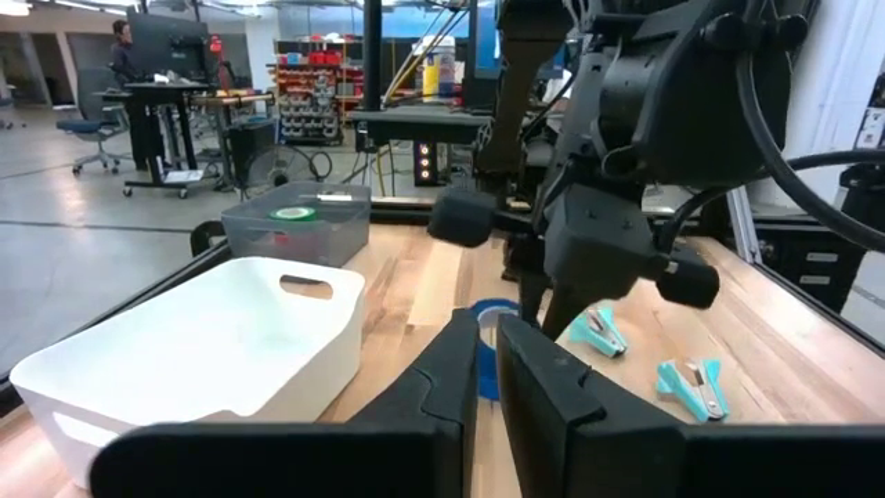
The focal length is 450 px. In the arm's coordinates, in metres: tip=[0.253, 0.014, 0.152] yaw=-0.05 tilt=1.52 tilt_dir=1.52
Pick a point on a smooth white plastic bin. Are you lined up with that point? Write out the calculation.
Smooth white plastic bin: at (208, 345)
Going straight down, the gripper lands: below the image
Offset right in the image ≈ -0.205 m
Offset up in the image ≈ 0.216 m
Image right, in the arm's axes = (cos(yaw), sin(yaw)) = (cos(-0.05), sin(-0.05)) = (0.999, -0.050)
Image up, in the arm's axes = (-sin(yaw), cos(yaw)) = (0.050, 0.999)
Move = offset right × image right + offset up × image up = -0.205 × (0.999, -0.050) + 0.216 × (0.050, 0.999) = (-0.194, 0.226) m
New position = tip + move = (0.253, 0.014) + (-0.194, 0.226) = (0.059, 0.240) m
Length of the move = √((-0.194)² + 0.226²) = 0.298 m
Lined up (within 0.02 m)? 0.298 ≥ 0.02, so no
